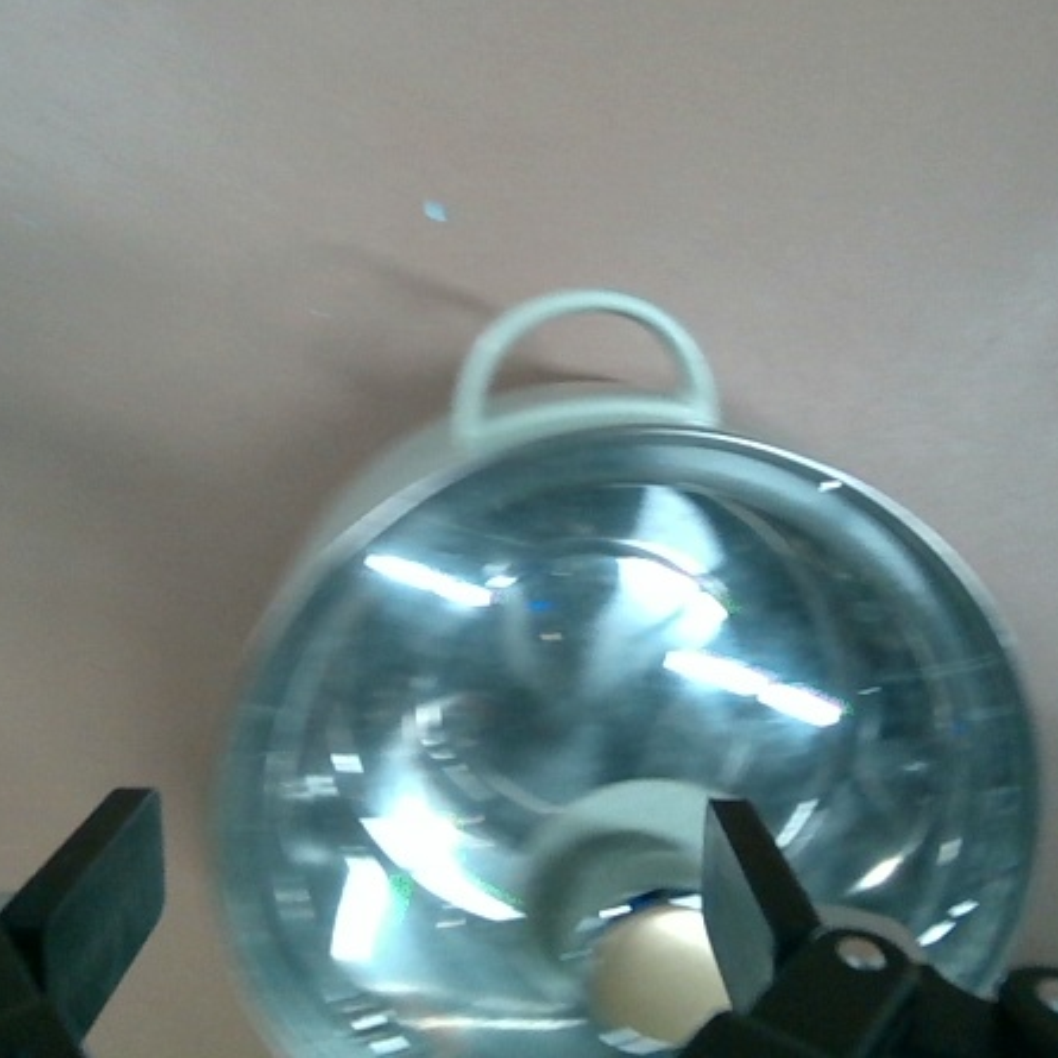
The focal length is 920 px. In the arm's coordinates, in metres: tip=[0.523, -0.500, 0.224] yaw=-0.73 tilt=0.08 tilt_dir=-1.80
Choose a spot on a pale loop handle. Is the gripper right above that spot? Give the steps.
Pale loop handle: pixel (481, 429)
Going straight down, the gripper lands at: (446, 560)
Gap right in the image: about 0.011 m
Gap up in the image: about 0.065 m
Image right, in the arm's axes = (cos(yaw), sin(yaw)) = (cos(-0.73), sin(-0.73)) = (0.745, -0.667)
Image up, in the arm's axes = (-sin(yaw), cos(yaw)) = (0.667, 0.745)
Move = gap right * image right + gap up * image up = 0.011 * (0.745, -0.667) + 0.065 * (0.667, 0.745) = (0.052, 0.041) m
New position = tip + move = (0.523, -0.500) + (0.052, 0.041) = (0.575, -0.459) m
Length of the move = sqrt(0.052^2 + 0.041^2) = 0.066 m
Lined up (within 0.02 m)? 0.066 >= 0.02, so no
